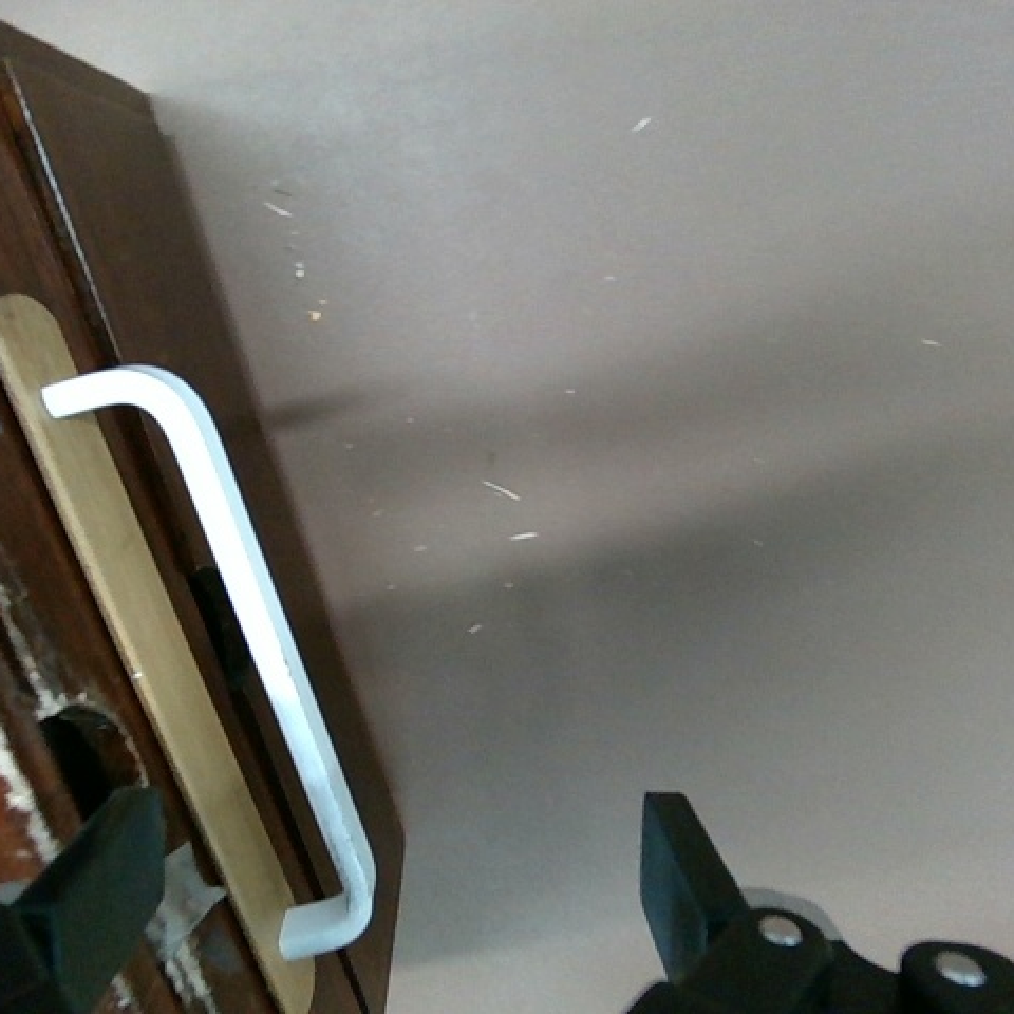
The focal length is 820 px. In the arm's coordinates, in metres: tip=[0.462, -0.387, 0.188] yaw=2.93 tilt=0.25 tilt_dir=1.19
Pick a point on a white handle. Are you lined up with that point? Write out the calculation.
White handle: pixel (320, 928)
Spot straight below the gripper: (443, 509)
Error right in the picture ≈ -0.029 m
Error up in the picture ≈ -0.070 m
Picture right, in the arm's axes = (cos(yaw), sin(yaw)) = (cos(2.93), sin(2.93)) = (-0.978, 0.210)
Picture up, in the arm's axes = (-sin(yaw), cos(yaw)) = (-0.210, -0.978)
Move = error right * picture right + error up * picture up = -0.029 * (-0.978, 0.210) + (-0.070) * (-0.210, -0.978) = (0.043, 0.062) m
New position = tip + move = (0.462, -0.387) + (0.043, 0.062) = (0.505, -0.325) m
Length of the move = sqrt(0.043^2 + 0.062^2) = 0.075 m
Lined up (within 0.02 m)? 0.075 >= 0.02, so no
